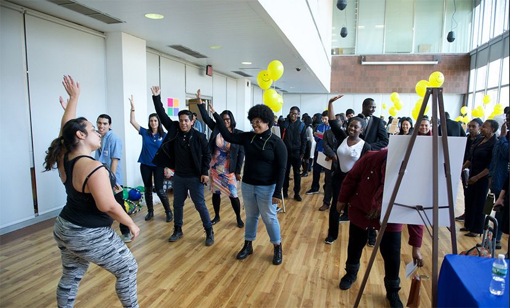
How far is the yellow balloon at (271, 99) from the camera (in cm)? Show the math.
Endpoints: (270, 88), (270, 107)
Physical size ≈ 33.7 cm
Size in pixels = 107 - 88 = 19 px
Focal length ≈ 300 px
Depth = focal length · physical size / size in pixels = 300 · 33.7 / 19 = 532.1 cm
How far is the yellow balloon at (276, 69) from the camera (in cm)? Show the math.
Endpoints: (275, 60), (275, 80)
Physical size ≈ 34.6 cm
Size in pixels = 80 - 60 = 20 px
Depth = focal length · physical size / size in pixels = 300 · 34.6 / 20 = 519.0 cm
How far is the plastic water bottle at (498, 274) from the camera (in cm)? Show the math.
Endpoints: (502, 254), (495, 295)
Physical size ≈ 17.8 cm
Size in pixels = √((502 - 495)² + (295 - 254)²) = 42 px
Depth = focal length · physical size / size in pixels = 300 · 17.8 / 42 = 127.1 cm
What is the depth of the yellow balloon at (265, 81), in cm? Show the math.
Endpoints: (259, 71), (268, 88)
Physical size ≈ 33.6 cm
Size in pixels = √((268 - 259)² + (88 - 71)²) = 19 px
Depth = focal length · physical size / size in pixels = 300 · 33.6 / 19 = 530.5 cm
